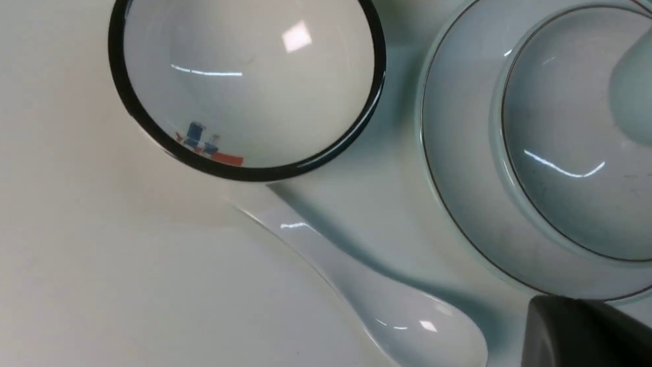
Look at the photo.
depth order the spot at pixel (309,22) vs the spot at pixel (395,16) - farther = the spot at pixel (395,16)
point-to-point distance the spot at pixel (179,32)–the spot at pixel (279,50) = 1.8 inches
lens-to-spot at pixel (66,106) distance = 11.0 inches
distance camera to the spot at pixel (179,32) = 10.3 inches
the spot at pixel (197,97) depth from viewpoint = 10.3 inches
range to the spot at pixel (279,50) = 10.9 inches
